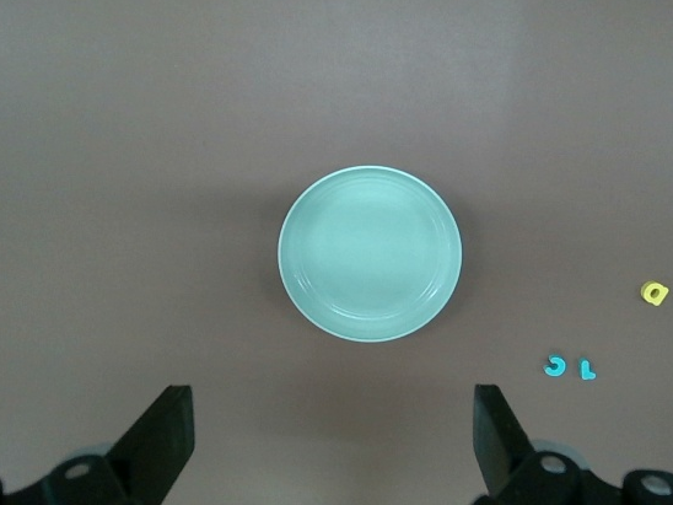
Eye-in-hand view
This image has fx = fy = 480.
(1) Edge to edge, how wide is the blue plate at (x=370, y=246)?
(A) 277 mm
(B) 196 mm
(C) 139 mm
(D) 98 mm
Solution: B
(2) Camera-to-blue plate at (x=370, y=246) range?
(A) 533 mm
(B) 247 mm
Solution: A
